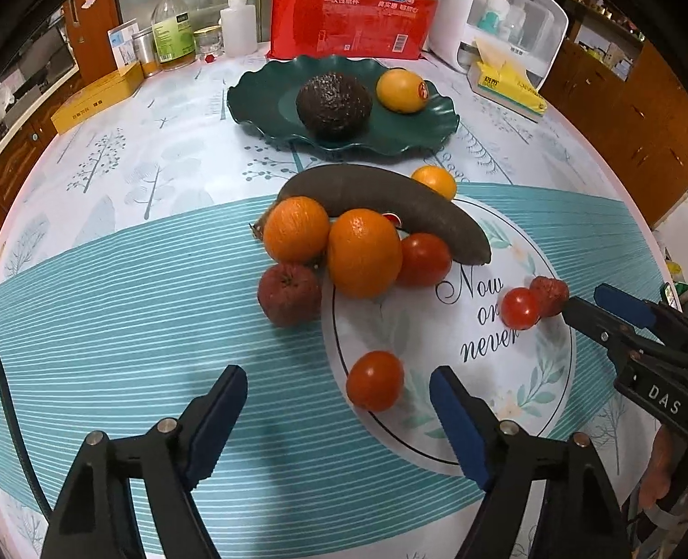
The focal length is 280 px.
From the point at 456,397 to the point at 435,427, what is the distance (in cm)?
6.1

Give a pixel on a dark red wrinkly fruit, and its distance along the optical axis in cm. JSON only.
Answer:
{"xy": [288, 294], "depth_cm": 13.0}

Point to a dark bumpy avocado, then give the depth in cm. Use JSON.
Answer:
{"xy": [334, 106], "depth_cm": 18.3}

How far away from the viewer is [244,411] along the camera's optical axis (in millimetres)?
125

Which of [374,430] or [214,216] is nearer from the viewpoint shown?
[374,430]

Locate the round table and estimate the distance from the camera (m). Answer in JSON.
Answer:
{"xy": [109, 306], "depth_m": 0.139}

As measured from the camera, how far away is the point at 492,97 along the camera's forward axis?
351 mm

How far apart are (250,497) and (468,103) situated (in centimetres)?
49.5

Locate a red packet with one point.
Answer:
[349,22]

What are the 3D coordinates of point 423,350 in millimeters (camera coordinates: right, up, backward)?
(45, -40, -151)

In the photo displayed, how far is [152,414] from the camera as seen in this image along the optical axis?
0.115m

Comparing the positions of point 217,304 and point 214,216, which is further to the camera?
point 214,216

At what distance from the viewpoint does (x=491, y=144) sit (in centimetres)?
27.3

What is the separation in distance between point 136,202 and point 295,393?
20.0 cm

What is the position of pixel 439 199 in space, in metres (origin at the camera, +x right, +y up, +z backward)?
(0.061, 0.052, -0.166)

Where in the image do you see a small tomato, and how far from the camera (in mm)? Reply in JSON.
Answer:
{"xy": [521, 307], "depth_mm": 149}

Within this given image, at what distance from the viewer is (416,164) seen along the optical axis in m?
0.227

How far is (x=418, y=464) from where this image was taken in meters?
0.121

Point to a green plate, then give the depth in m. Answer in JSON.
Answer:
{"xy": [255, 97], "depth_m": 0.242}

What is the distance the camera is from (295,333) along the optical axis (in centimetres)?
14.8

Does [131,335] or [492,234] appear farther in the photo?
[492,234]

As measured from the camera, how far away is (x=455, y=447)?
78 mm

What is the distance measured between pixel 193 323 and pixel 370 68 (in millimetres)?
371
